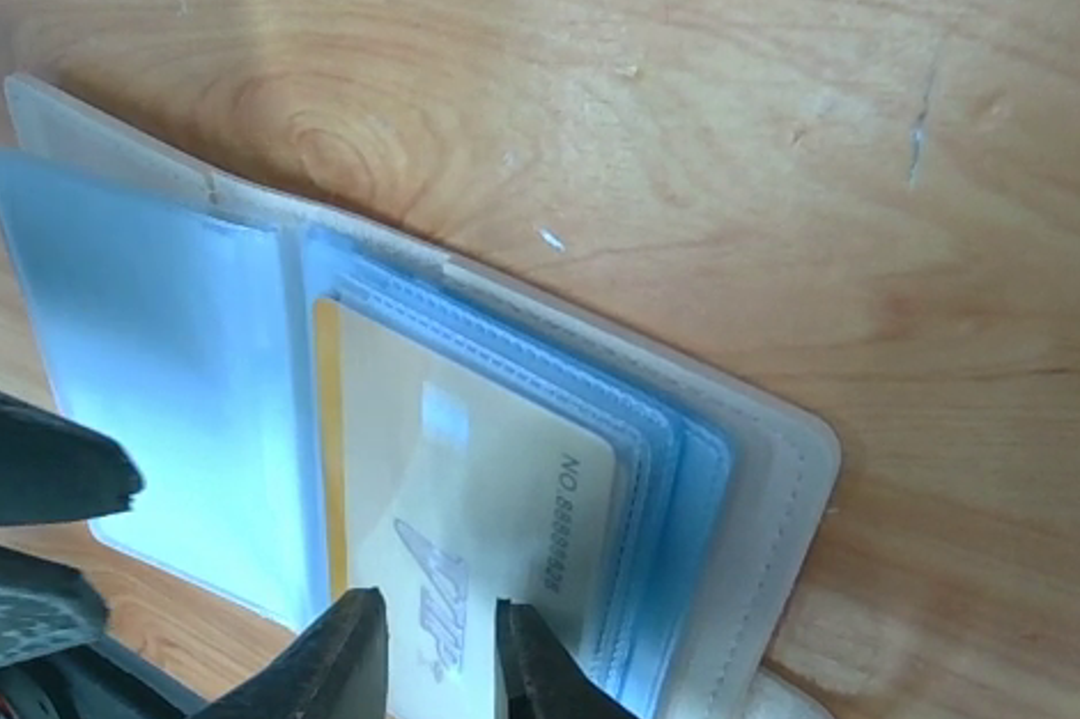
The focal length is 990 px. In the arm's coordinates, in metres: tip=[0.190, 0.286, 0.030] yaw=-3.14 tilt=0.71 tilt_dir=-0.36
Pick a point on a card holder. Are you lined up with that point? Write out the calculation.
Card holder: pixel (747, 453)
Spot straight below the gripper: (470, 587)
Gap right in the picture: about 0.038 m
Gap up in the picture: about 0.037 m
Picture right, in the arm's axes = (cos(yaw), sin(yaw)) = (cos(-3.14), sin(-3.14)) = (-1.000, -0.002)
Picture up, in the arm's axes = (-sin(yaw), cos(yaw)) = (0.002, -1.000)
Move = gap right * picture right + gap up * picture up = 0.038 * (-1.000, -0.002) + 0.037 * (0.002, -1.000) = (-0.038, -0.037) m
Goal = tip + move = (0.190, 0.286) + (-0.038, -0.037) = (0.152, 0.249) m
Length of the move = sqrt((-0.038)^2 + (-0.037)^2) = 0.053 m
Lined up (within 0.02 m)? 0.053 >= 0.02, so no
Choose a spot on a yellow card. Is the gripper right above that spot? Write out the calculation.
Yellow card: pixel (469, 478)
Spot straight below the gripper: (470, 587)
Gap right in the picture: about 0.001 m
Gap up in the picture: about 0.021 m
Picture right, in the arm's axes = (cos(yaw), sin(yaw)) = (cos(-3.14), sin(-3.14)) = (-1.000, -0.002)
Picture up, in the arm's axes = (-sin(yaw), cos(yaw)) = (0.002, -1.000)
Move = gap right * picture right + gap up * picture up = 0.001 * (-1.000, -0.002) + 0.021 * (0.002, -1.000) = (-0.001, -0.021) m
Goal = tip + move = (0.190, 0.286) + (-0.001, -0.021) = (0.189, 0.265) m
Length of the move = sqrt((-0.001)^2 + (-0.021)^2) = 0.021 m
Lined up (within 0.02 m)? 0.021 >= 0.02, so no
